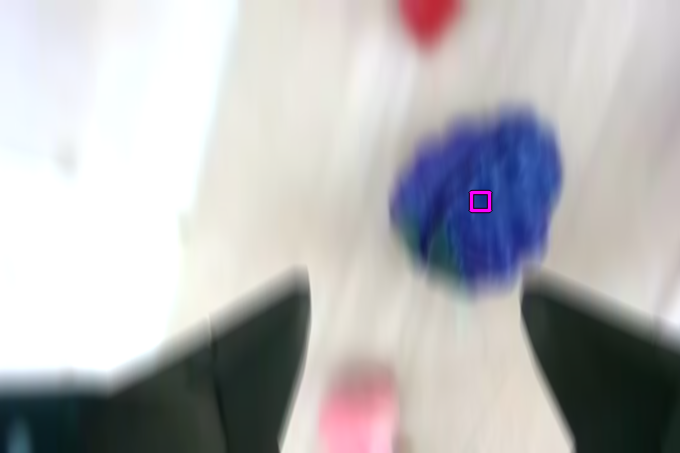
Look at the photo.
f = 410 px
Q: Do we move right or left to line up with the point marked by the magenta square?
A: That's right.
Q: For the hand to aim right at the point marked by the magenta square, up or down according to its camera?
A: The answer is up.
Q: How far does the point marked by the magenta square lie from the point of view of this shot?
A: The depth is 5 inches.
